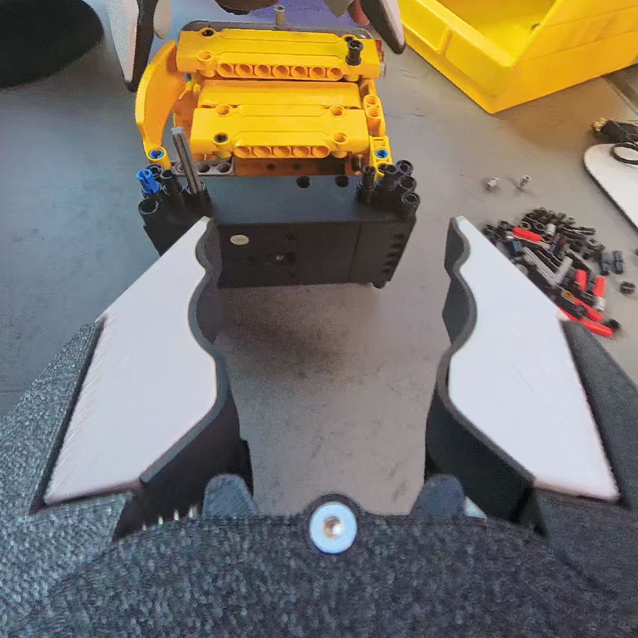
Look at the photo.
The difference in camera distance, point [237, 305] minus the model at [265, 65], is 5.5 centimetres.
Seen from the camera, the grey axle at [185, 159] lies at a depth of 13.1 centimetres.
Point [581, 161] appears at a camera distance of 29.7 centimetres.
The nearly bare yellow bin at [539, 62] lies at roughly 27.5 centimetres from the camera.
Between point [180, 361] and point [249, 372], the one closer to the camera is point [180, 361].
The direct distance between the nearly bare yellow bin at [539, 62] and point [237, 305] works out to 27.9 centimetres.
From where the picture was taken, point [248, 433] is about 18.9 centimetres away.
